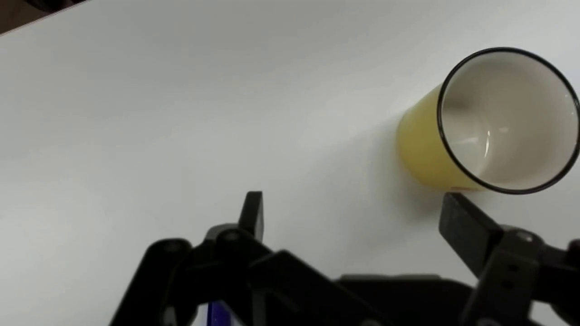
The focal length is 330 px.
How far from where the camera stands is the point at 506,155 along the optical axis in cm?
25.7

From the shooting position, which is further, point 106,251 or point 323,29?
point 323,29

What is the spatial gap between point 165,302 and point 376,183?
23.2 centimetres

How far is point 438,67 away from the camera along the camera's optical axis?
307 mm

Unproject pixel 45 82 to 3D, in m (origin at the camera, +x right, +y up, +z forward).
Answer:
(-0.209, 0.070, 0.283)

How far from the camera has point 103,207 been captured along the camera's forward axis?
0.899 feet

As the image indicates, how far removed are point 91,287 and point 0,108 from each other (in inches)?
6.63

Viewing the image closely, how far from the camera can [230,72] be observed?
29.5 centimetres

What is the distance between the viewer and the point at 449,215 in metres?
0.152

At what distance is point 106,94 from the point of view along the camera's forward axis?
0.936 ft

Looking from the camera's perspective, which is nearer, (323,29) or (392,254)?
(392,254)

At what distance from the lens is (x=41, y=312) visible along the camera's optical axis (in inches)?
10.30

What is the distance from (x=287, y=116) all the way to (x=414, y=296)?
22.1cm

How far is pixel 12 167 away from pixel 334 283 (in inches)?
12.07

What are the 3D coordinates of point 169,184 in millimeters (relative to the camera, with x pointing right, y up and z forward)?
(-103, -16, 280)

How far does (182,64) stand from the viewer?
293 millimetres

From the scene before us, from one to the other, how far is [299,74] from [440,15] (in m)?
0.147

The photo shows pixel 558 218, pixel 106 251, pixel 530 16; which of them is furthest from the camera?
pixel 530 16

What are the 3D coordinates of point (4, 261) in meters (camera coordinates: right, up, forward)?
(-0.228, -0.077, 0.264)

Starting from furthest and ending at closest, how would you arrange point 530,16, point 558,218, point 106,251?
point 530,16 > point 558,218 > point 106,251

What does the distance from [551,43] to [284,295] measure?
37.3 cm

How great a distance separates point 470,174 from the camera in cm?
20.8
